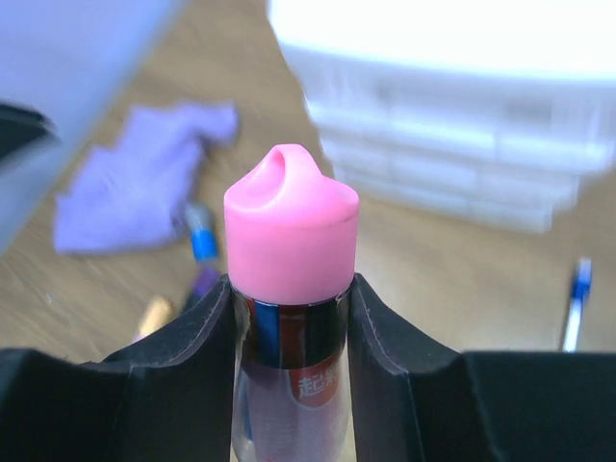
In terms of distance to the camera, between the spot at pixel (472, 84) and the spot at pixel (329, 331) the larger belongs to the spot at pixel (472, 84).
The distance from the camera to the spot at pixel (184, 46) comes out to 59 centimeters.
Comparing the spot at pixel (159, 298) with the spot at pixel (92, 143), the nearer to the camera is the spot at pixel (159, 298).
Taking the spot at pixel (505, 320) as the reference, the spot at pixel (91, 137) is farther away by 22 centimeters.
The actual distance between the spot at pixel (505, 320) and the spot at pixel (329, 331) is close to 31 centimeters.
